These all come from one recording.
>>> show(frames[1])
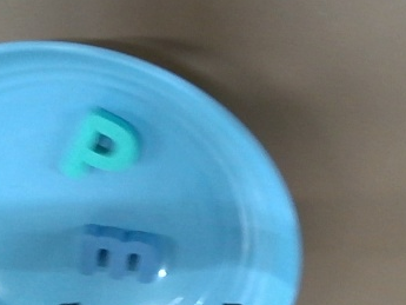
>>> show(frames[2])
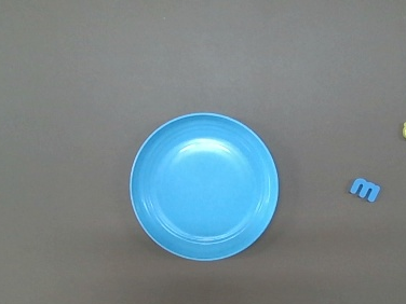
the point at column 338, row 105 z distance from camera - 57 centimetres
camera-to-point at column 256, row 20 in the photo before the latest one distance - 18 centimetres
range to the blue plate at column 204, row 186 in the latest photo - 57 centimetres
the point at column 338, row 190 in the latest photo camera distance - 57 centimetres
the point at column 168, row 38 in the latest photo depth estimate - 58 centimetres
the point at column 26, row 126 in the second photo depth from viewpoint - 59 centimetres
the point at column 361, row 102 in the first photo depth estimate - 19 centimetres
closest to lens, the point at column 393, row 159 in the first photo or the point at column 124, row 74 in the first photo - the point at column 124, row 74 in the first photo
